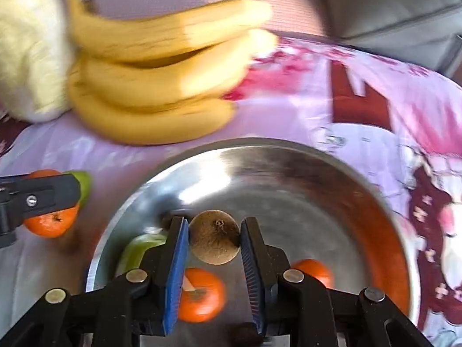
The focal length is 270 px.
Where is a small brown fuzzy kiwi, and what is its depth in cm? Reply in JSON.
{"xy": [214, 238], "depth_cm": 11.7}
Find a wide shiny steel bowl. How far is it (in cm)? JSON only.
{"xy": [351, 191], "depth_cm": 18.4}
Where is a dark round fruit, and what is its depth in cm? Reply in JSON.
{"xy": [246, 341], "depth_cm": 13.6}
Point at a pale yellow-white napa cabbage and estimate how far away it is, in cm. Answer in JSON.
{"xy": [24, 50], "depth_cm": 17.3}
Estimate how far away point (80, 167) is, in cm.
23.4
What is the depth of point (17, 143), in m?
0.254
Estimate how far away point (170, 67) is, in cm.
21.9
